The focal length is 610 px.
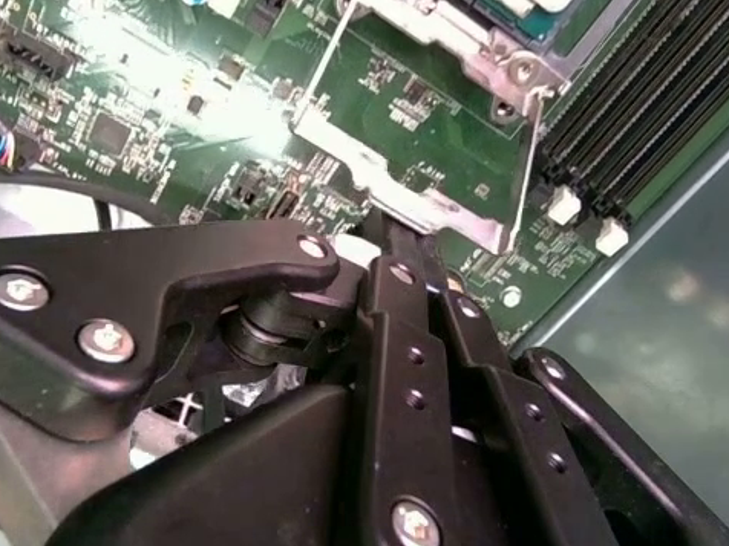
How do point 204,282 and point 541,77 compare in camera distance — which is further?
point 541,77

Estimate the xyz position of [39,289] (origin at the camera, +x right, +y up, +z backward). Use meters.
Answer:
(-0.041, -0.002, -0.074)

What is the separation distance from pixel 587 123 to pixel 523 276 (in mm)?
58

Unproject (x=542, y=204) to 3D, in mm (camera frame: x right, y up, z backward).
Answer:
(56, 22, -194)

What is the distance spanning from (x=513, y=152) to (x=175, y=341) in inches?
5.30

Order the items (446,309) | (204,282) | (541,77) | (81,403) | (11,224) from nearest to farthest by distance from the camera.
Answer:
(81,403)
(204,282)
(446,309)
(541,77)
(11,224)

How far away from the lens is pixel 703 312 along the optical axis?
0.172 m

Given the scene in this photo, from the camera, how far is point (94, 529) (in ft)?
0.183

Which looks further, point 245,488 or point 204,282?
point 204,282

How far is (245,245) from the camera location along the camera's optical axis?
0.108m

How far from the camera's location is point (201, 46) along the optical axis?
0.586 feet

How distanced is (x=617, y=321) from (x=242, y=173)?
0.432ft

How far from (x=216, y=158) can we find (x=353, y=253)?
0.080 meters

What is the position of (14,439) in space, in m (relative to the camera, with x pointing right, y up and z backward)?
(-0.040, -0.019, -0.068)

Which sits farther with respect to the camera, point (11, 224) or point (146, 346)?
point (11, 224)

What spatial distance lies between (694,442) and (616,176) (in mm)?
86

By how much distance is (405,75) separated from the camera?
0.184 meters

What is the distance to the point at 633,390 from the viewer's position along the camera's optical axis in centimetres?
18.4

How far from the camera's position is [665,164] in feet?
0.642

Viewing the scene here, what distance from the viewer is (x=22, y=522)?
66 mm

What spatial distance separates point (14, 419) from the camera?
2.75 inches

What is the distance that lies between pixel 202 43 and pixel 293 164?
45mm

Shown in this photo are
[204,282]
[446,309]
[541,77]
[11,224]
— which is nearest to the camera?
[204,282]
